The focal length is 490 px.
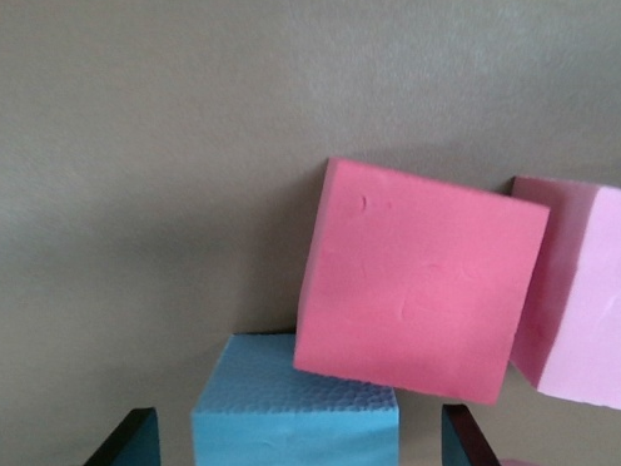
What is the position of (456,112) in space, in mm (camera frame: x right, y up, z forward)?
(54, 45, 177)

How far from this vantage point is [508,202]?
0.414 feet

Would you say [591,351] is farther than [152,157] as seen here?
No

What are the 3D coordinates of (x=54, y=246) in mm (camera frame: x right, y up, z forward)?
(-98, -5, 189)

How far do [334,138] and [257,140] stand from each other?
29 mm

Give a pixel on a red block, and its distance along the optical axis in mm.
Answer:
[417,278], 129 mm

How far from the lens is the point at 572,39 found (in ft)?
0.563

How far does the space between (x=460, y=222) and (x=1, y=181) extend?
0.544ft

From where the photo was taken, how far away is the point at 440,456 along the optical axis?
0.200 meters

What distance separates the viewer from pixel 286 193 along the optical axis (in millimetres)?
183

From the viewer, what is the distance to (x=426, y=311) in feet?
0.428

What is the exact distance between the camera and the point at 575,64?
17.3 centimetres

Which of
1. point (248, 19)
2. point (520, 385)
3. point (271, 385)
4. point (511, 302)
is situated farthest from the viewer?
point (520, 385)

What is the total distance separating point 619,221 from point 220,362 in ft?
0.426

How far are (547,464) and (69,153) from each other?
0.230 metres

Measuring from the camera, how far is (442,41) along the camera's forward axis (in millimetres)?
173

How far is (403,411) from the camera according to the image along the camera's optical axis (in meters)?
0.197

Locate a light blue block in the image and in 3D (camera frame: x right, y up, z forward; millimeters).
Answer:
(294, 455), at (-4, -63, 135)

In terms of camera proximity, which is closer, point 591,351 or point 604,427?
point 591,351
